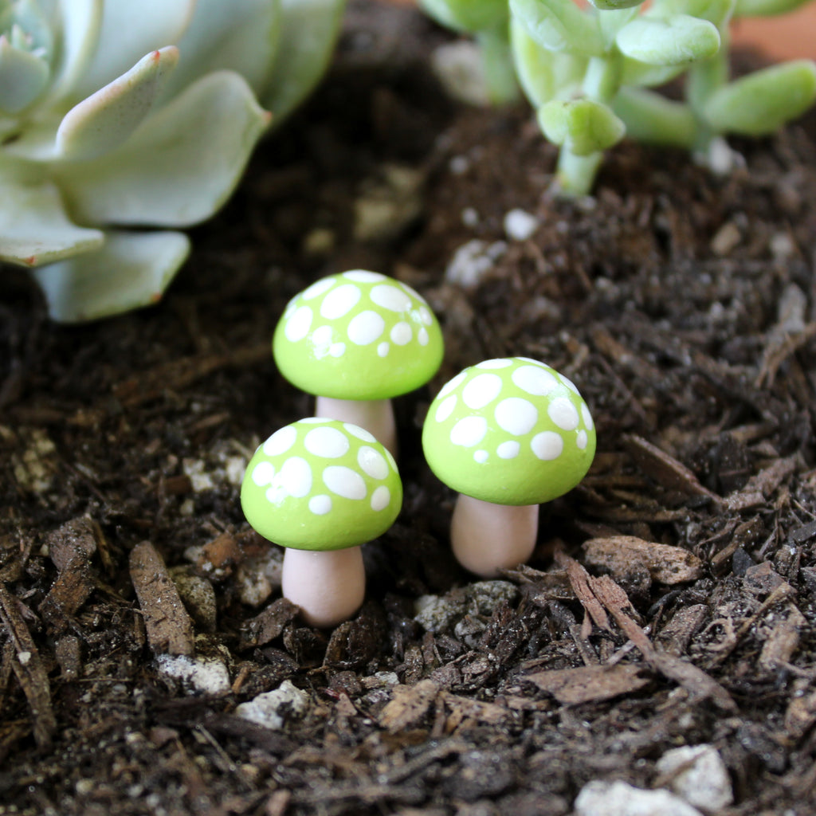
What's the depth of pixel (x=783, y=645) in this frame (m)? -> 0.116
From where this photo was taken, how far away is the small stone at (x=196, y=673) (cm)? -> 12.1
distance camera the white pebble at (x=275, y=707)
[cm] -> 11.8
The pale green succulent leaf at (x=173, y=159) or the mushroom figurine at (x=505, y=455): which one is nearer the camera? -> mushroom figurine
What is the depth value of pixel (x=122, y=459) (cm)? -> 14.4
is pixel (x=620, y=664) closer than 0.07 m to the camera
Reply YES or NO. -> NO
